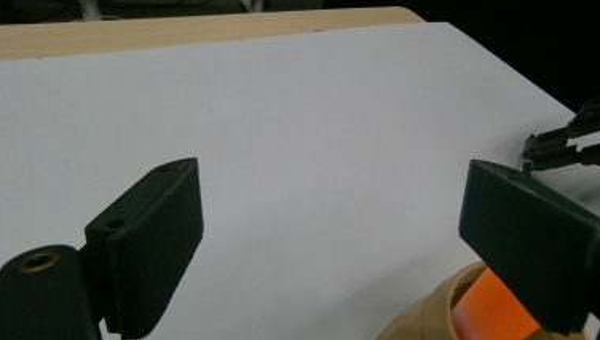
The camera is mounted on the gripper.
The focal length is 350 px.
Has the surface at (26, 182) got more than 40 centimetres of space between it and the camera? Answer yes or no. No
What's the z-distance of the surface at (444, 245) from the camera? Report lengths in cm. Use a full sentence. The camera is separated from the surface at (444, 245) by 27.6 centimetres.
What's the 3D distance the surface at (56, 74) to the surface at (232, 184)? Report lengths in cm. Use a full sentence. The distance from the surface at (56, 74) to the surface at (232, 184) is 19.6 centimetres.
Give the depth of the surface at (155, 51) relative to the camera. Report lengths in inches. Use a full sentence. Along the camera's viewing axis, the surface at (155, 51) is 14.5 inches out.
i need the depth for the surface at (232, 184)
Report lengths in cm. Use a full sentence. From the lens, the surface at (232, 184) is about 27.4 centimetres away.
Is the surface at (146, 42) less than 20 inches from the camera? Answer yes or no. Yes
